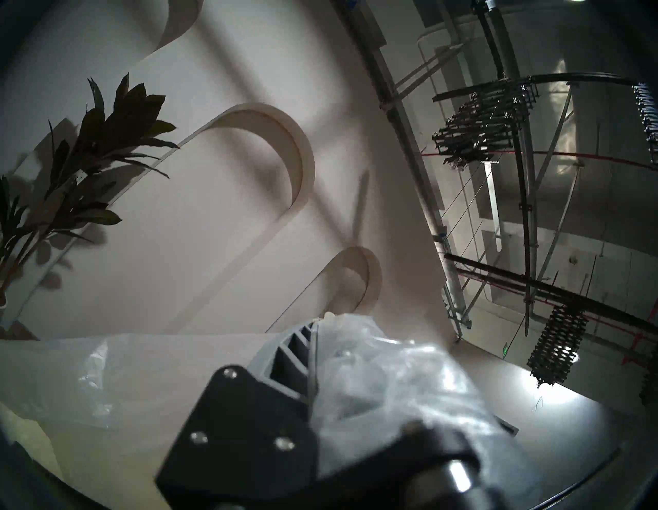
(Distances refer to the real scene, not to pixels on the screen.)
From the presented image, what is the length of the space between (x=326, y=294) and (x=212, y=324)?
105.9 centimetres

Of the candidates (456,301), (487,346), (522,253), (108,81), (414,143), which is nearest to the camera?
(108,81)

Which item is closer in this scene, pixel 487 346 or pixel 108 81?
pixel 108 81

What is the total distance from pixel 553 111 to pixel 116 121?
4256 mm

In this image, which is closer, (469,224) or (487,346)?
(469,224)

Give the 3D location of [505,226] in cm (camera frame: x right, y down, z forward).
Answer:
(337.9, -49.5, 431.2)

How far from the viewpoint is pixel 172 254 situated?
1.529 metres

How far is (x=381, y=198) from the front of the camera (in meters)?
2.231

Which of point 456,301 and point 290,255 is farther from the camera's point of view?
point 456,301

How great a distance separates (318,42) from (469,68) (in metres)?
2.524

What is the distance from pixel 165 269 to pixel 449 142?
1.706 metres

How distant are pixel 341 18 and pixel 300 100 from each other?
2.744 ft

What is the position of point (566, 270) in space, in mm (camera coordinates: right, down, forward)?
(5029, 366, 4380)

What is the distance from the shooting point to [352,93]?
182.9 centimetres

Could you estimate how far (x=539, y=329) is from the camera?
487.2cm

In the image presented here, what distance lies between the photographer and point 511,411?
3.018 meters

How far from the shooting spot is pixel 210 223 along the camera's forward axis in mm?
1630

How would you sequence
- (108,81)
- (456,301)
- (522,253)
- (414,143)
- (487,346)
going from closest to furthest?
(108,81) → (414,143) → (456,301) → (522,253) → (487,346)

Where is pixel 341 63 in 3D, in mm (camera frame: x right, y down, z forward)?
(135, -1422, 1726)

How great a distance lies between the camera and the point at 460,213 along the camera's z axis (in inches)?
190.58

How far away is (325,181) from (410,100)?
3.073 m

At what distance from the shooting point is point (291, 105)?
157.7 centimetres

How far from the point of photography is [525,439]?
2.631 metres
